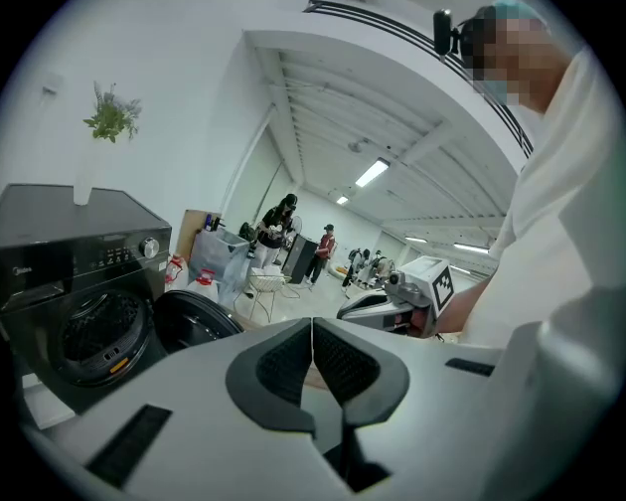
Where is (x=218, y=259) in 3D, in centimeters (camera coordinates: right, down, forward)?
(-103.0, 10.6, 147.0)

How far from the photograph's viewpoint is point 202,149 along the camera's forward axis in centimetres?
101.6

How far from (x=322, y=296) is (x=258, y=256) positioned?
191.6 cm

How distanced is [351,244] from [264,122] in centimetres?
417.2

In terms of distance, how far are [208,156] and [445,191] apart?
3479mm

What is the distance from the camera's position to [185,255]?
4.561 feet

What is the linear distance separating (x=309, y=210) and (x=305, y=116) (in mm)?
3113

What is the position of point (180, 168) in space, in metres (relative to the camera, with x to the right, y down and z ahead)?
(-1.100, -0.676, 0.900)

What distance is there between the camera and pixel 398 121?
1.310 meters

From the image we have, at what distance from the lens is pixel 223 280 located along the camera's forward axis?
5.017ft

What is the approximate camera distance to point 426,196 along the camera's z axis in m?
2.501

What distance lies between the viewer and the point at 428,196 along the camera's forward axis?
245.7 cm

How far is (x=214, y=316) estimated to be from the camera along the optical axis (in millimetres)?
415

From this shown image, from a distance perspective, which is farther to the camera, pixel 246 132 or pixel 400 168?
pixel 400 168

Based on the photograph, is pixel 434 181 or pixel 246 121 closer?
pixel 246 121

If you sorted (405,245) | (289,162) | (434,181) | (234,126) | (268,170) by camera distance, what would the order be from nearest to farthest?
(234,126) → (434,181) → (268,170) → (289,162) → (405,245)

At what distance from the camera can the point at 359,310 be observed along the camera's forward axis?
197 mm
